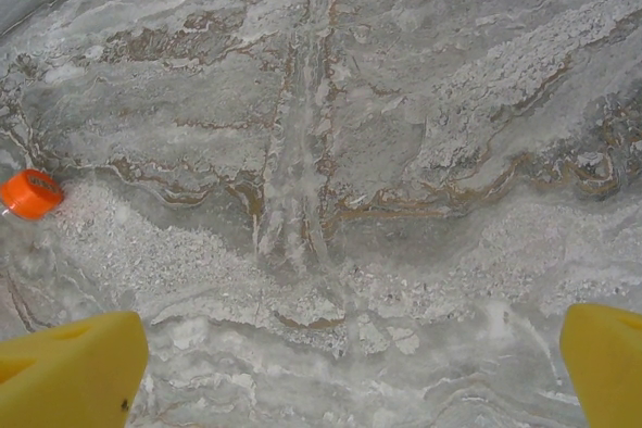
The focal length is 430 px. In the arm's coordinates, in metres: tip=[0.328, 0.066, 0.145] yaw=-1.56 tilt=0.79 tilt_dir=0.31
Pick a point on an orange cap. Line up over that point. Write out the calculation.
Orange cap: at (32, 193)
Where the gripper would land: (428, 312)
Gap right in the picture ≈ -0.240 m
Gap up in the picture ≈ 0.074 m
Picture right, in the arm's axes = (cos(yaw), sin(yaw)) = (cos(-1.56), sin(-1.56)) = (0.011, -1.000)
Picture up, in the arm's axes = (-sin(yaw), cos(yaw)) = (1.000, 0.011)
Move = gap right · picture right + gap up · picture up = -0.240 · (0.011, -1.000) + 0.074 · (1.000, 0.011) = (0.071, 0.241) m
Target = tip + move = (0.328, 0.066) + (0.071, 0.241) = (0.399, 0.307) m
Length of the move = √(0.071² + 0.241²) = 0.251 m
Lined up before moving (within 0.02 m)? 0.251 ≥ 0.02, so no
